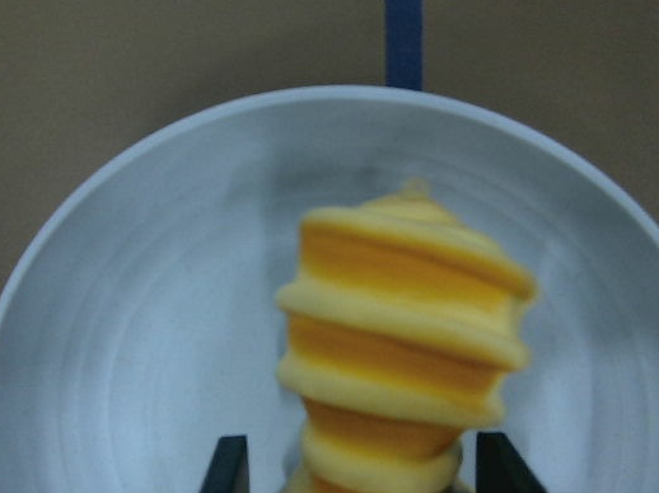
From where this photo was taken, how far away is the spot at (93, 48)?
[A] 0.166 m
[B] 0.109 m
A
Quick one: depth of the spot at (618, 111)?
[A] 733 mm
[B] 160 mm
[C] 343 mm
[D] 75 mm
B
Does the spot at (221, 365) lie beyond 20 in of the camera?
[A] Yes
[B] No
B
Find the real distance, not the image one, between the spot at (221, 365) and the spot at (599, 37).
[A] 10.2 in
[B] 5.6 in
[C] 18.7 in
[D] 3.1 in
B
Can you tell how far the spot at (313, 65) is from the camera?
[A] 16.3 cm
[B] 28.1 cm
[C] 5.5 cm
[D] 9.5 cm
A
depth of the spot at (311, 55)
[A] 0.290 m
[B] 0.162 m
B
